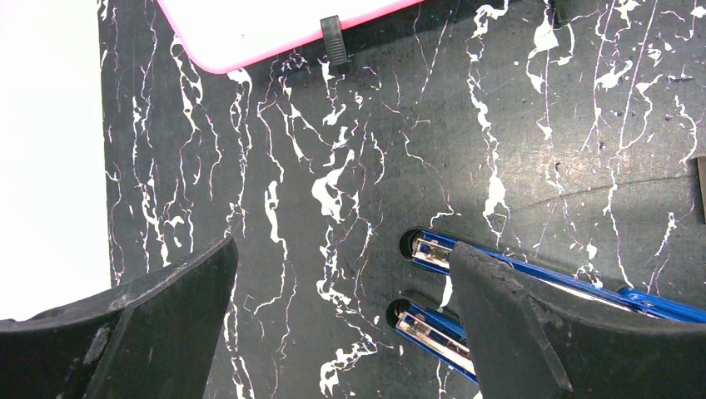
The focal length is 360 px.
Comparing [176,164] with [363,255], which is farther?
[176,164]

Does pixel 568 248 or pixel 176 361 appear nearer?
pixel 176 361

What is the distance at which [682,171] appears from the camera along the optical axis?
212 mm

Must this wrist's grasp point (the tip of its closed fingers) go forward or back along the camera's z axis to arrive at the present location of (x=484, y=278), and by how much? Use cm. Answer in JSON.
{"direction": "back", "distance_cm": 4.0}

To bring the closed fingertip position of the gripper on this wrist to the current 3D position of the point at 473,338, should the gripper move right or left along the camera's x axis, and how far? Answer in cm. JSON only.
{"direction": "right", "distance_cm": 4.5}

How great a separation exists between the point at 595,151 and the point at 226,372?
34.5 cm

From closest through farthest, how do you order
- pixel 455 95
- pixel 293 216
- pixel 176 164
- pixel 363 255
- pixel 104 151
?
pixel 455 95 < pixel 363 255 < pixel 293 216 < pixel 176 164 < pixel 104 151

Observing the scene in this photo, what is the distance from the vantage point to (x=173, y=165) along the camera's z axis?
0.35 m

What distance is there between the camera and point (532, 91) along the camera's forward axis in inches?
9.44

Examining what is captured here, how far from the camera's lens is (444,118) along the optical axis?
0.26m

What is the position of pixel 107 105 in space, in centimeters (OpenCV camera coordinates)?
(-25.4, -10.4, 37.9)

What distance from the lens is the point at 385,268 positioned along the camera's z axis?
276 mm

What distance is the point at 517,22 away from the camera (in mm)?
243

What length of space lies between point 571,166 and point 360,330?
19.0 centimetres

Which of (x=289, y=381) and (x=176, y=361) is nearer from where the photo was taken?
(x=176, y=361)

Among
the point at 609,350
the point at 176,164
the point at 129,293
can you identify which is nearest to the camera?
the point at 609,350

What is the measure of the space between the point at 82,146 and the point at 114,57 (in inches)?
4.04

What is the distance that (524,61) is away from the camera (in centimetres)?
24.1

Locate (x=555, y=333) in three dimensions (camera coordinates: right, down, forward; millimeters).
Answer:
(43, 27, 73)

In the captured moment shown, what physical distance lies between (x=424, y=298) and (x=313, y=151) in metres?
0.14

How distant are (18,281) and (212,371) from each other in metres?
0.20

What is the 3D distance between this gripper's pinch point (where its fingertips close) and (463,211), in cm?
13.7

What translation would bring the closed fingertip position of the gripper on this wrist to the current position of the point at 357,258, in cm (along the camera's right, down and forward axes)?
(1.1, 2.6, 13.4)

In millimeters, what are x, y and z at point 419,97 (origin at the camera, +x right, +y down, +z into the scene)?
(54, -78, 266)

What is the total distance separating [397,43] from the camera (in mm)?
272

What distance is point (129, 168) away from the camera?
369 millimetres

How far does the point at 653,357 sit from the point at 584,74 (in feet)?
0.77
